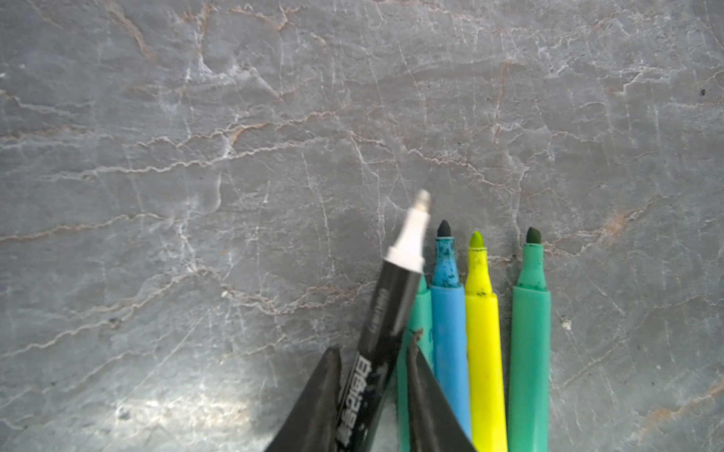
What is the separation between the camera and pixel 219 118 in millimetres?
103

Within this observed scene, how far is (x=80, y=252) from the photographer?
0.091 meters

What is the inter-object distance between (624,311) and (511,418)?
0.283 ft

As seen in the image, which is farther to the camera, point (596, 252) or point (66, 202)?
point (596, 252)

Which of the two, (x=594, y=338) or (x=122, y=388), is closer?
(x=122, y=388)

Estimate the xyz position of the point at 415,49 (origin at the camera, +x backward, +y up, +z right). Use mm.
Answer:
(-122, 74, 21)

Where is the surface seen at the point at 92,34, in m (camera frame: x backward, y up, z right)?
(-0.096, 0.064, -0.105)

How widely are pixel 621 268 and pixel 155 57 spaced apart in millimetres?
239

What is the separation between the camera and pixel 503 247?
0.125 m

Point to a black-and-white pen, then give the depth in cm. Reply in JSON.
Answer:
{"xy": [387, 306], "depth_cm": 8.6}

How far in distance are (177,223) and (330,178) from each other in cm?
6.1

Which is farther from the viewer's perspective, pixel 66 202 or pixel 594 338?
pixel 594 338

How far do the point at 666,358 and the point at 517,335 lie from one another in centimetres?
10.4

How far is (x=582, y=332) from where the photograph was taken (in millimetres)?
131

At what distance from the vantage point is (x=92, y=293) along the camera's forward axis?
91mm

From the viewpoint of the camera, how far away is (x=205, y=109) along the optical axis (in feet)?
0.335

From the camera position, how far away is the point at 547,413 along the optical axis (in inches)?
4.31

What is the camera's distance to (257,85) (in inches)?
4.20
